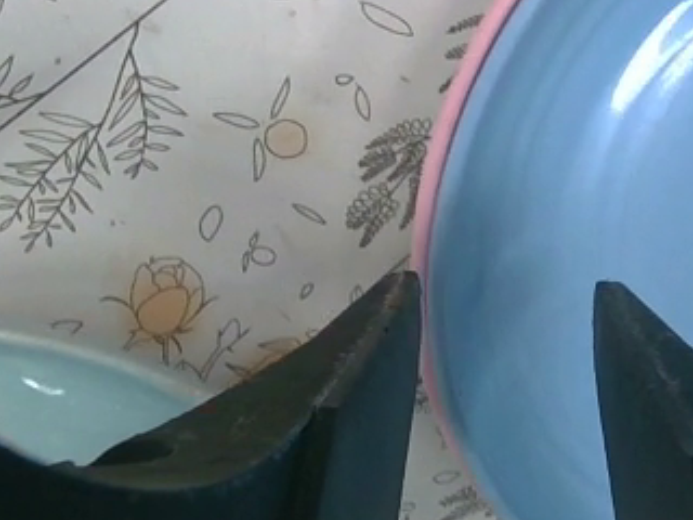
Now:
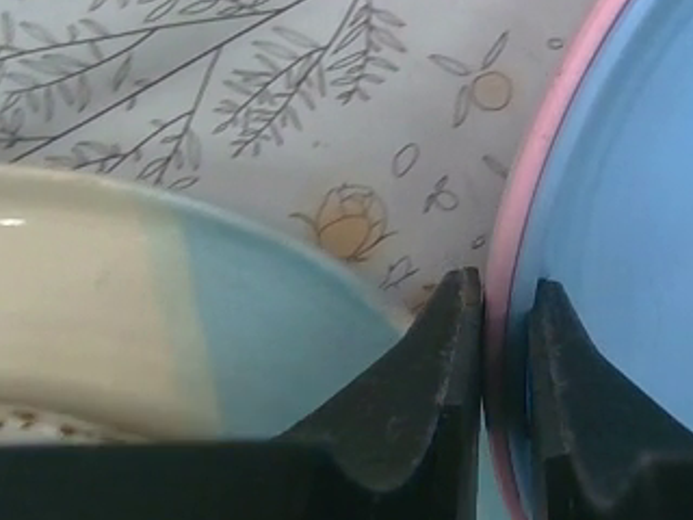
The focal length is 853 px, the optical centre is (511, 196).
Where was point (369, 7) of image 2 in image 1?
[137, 75]
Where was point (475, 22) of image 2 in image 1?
[253, 72]
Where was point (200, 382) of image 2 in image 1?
hidden
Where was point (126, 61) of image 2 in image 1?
out of view
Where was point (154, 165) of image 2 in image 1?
out of view
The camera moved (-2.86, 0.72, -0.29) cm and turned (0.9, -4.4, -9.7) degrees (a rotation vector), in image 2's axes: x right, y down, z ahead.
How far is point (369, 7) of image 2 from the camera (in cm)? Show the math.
Match in image 1: (137, 75)
Lens distortion: small
With the camera's turn undone = (137, 75) rotated by (-0.9, 4.4, 9.7) degrees = (237, 38)
Disparity in x = 237 - 369 = -132 px
Pixels from centre = 237 - 511 = -274 px
Depth = (focal length · move right - pixels from centre · move ahead) / disparity = (853 · (-2.86) - (-274) · (-0.29)) / (-132) = (-2439.58 - 79.46) / (-132) = -2519.04 / (-132) = 19.1 cm
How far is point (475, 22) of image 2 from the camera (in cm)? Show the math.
Match in image 1: (253, 72)
Lens distortion: small
With the camera's turn undone = (253, 72) rotated by (-0.9, 4.4, 9.7) degrees = (346, 52)
Disparity in x = 346 - 475 = -129 px
Pixels from centre = 346 - 511 = -165 px
Depth = (focal length · move right - pixels from centre · move ahead) / disparity = (853 · (-2.86) - (-165) · (-0.29)) / (-129) = (-2439.58 - 47.85) / (-129) = -2487.43 / (-129) = 19.3 cm
